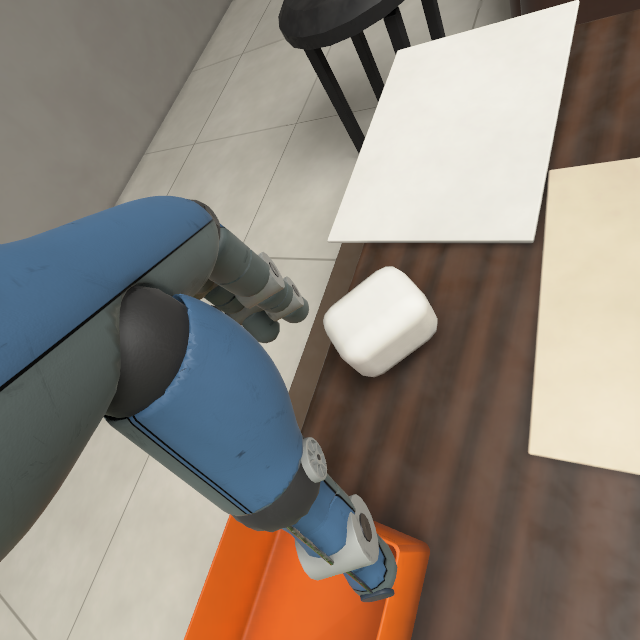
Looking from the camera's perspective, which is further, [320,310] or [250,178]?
[250,178]

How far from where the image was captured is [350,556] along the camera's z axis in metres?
0.172

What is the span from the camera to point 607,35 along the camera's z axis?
0.576 metres

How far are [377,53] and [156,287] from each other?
5.594 ft

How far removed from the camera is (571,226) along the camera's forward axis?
476 millimetres

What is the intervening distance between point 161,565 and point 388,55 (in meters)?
1.744

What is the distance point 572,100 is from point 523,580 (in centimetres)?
59.2

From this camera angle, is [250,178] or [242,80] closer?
[250,178]

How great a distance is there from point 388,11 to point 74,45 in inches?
65.45

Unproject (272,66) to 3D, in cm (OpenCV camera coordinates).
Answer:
(-21.7, -115.7, 185.2)

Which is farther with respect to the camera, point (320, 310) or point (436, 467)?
point (320, 310)

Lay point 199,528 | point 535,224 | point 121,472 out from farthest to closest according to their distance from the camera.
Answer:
point 121,472 → point 199,528 → point 535,224

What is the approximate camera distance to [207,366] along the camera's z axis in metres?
0.115

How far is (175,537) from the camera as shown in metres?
1.013

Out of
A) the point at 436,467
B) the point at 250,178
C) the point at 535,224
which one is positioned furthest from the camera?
the point at 250,178

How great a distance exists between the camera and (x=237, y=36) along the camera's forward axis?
86.44 inches

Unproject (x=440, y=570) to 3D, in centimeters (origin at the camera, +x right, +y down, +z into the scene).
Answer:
(11.8, 24.5, 39.7)

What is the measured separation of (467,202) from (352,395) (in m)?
0.307

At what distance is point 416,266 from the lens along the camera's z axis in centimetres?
56.2

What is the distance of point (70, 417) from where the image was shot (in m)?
0.083

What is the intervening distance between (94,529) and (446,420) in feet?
3.787

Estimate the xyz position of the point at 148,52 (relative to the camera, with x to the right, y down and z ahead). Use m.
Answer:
(-0.876, -1.367, 2.073)

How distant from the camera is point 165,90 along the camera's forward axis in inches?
85.52
